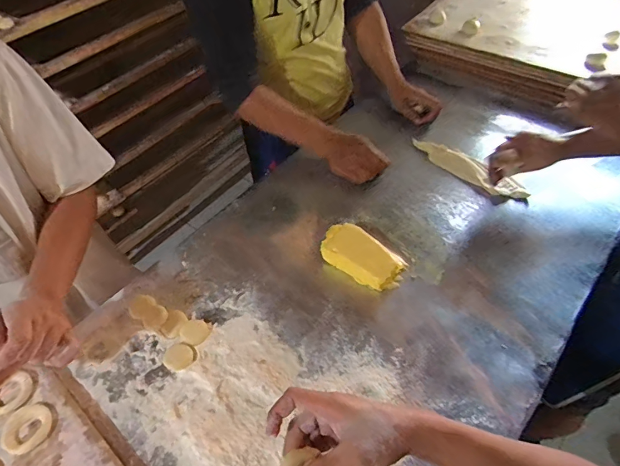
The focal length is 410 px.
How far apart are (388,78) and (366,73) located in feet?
0.238

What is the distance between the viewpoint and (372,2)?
39.55 inches

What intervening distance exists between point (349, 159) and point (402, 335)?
14.96 inches

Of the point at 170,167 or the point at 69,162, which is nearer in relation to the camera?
the point at 69,162

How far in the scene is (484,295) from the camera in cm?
68.0

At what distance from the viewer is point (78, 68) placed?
127.4 centimetres

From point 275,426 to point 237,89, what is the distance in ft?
2.086

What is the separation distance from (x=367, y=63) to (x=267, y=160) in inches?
14.15

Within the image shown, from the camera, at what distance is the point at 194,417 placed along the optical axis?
58.6 centimetres

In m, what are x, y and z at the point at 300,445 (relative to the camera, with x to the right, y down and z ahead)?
(-0.010, 0.209, 0.401)

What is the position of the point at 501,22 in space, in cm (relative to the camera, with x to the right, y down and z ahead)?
(48.5, -53.4, 103.6)

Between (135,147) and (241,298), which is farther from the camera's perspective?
(135,147)

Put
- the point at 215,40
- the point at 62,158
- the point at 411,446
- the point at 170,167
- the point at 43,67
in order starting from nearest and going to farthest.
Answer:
the point at 411,446, the point at 62,158, the point at 215,40, the point at 43,67, the point at 170,167

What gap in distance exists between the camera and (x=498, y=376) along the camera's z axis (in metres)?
0.596

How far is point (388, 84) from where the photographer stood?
101.9 cm

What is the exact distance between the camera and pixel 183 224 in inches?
81.80

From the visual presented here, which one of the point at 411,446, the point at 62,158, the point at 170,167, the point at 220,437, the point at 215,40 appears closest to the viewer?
the point at 411,446

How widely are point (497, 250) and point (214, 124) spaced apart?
5.040ft

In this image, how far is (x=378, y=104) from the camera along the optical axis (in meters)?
0.998

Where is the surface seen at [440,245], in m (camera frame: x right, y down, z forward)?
(0.236, 0.023, 0.737)

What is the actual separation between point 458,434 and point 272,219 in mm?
548

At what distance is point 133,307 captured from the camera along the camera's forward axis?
0.693 meters
